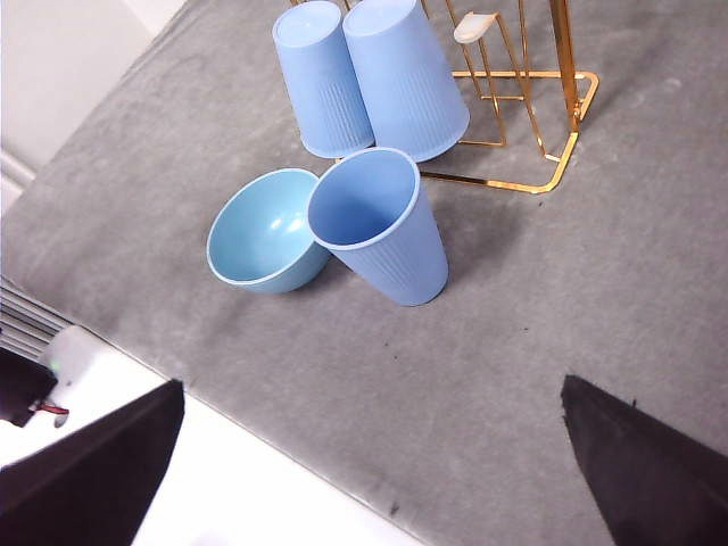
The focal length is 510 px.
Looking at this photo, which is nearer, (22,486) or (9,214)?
(22,486)

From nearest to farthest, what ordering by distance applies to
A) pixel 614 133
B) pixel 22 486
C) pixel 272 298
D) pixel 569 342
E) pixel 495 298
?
pixel 22 486
pixel 569 342
pixel 495 298
pixel 614 133
pixel 272 298

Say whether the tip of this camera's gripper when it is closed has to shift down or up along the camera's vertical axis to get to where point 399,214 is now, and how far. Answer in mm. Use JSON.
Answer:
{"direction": "up", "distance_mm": 73}

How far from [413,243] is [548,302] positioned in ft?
0.35

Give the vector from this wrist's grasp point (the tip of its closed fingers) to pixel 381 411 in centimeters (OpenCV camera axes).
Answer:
(0.5, 7.2, 24.8)

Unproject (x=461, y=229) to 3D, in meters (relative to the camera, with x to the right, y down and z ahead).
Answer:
(0.073, -0.035, 0.424)

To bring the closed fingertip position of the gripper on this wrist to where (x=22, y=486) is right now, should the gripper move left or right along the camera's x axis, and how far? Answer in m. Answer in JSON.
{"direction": "left", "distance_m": 0.054}

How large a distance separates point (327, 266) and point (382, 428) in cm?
16.1

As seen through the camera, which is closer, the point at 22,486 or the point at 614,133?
the point at 22,486

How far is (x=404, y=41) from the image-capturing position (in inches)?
13.99

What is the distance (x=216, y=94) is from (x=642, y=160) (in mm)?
550

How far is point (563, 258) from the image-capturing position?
0.37 metres

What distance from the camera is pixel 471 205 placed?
16.99 inches

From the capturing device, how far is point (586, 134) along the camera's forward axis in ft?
1.38

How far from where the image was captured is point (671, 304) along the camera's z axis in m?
0.33

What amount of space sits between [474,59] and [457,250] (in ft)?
0.76

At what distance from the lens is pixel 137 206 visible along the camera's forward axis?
2.126ft

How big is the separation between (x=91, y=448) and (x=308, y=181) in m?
0.38

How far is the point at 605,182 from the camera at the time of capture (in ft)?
1.28

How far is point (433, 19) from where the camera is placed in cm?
58.6

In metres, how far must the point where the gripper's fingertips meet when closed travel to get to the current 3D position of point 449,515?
0.23

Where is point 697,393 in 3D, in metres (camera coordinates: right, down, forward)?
(0.186, 0.070, 0.296)

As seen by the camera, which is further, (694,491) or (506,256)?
(506,256)

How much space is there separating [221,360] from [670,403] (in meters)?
0.35

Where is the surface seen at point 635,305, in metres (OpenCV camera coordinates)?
(0.170, 0.022, 0.335)

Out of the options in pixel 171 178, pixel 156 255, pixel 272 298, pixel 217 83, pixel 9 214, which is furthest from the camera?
pixel 9 214

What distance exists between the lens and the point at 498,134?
458 mm
